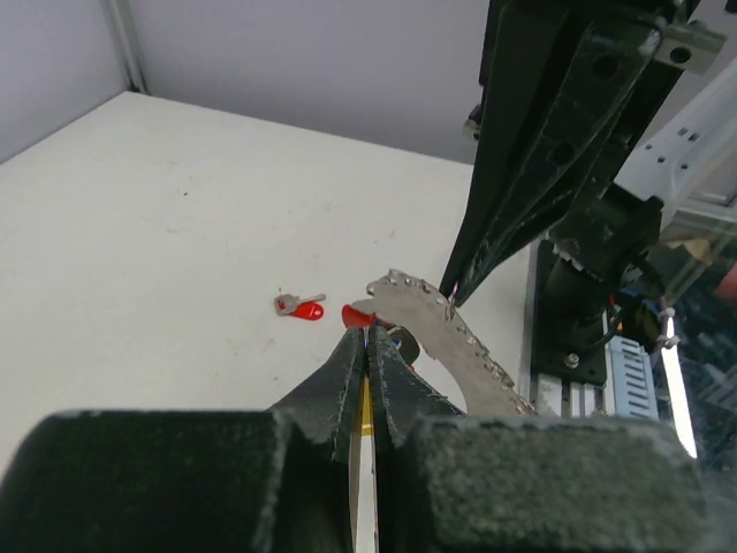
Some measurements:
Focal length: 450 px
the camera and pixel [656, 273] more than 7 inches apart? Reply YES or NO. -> YES
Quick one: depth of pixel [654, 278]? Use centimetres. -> 40.5
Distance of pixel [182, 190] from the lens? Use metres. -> 0.590
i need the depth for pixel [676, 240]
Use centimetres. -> 65.9
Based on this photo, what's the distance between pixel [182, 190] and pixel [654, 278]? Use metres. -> 0.549
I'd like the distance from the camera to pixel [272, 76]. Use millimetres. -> 747
